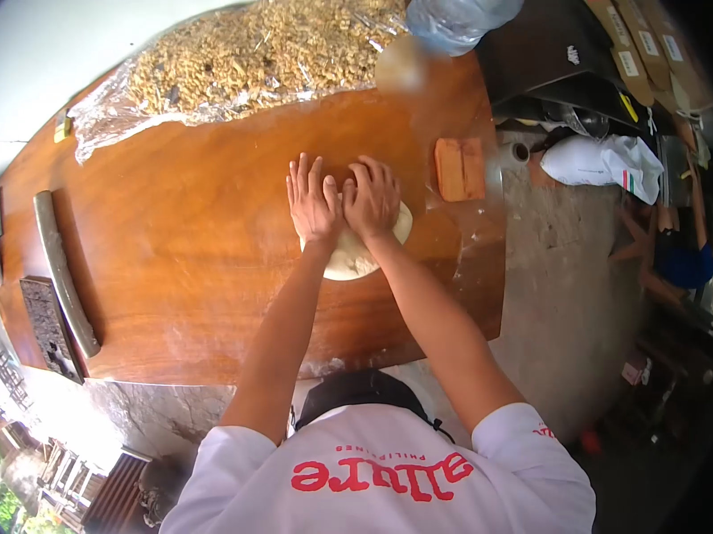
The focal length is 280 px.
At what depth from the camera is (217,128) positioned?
44.4cm

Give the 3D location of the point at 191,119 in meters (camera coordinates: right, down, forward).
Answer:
(-0.321, -0.297, 0.414)

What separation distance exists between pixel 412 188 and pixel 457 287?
247 mm

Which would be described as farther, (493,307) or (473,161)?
(493,307)

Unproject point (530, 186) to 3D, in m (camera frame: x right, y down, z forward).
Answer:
(1.049, -0.472, 1.344)

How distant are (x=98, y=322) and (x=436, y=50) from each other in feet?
3.576

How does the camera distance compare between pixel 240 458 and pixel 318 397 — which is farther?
pixel 318 397

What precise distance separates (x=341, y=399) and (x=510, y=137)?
153.2cm

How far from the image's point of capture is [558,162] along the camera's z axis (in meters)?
1.181

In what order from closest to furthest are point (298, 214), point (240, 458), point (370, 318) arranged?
point (240, 458)
point (298, 214)
point (370, 318)

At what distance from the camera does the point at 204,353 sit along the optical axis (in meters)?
0.581

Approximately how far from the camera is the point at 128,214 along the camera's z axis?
0.471 metres

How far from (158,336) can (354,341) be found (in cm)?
50.0

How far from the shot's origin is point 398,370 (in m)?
0.634

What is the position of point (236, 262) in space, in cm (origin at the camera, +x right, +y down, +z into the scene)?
(-24.2, -0.8, 52.1)

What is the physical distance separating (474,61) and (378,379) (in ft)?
2.399

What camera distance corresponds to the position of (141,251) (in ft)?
1.622

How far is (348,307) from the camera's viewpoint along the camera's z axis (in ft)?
1.931

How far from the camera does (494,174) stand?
0.545 meters

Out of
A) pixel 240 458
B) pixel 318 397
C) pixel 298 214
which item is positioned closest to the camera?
pixel 240 458

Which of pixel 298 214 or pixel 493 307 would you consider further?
pixel 493 307

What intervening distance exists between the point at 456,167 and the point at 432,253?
191mm

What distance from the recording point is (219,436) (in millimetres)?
213
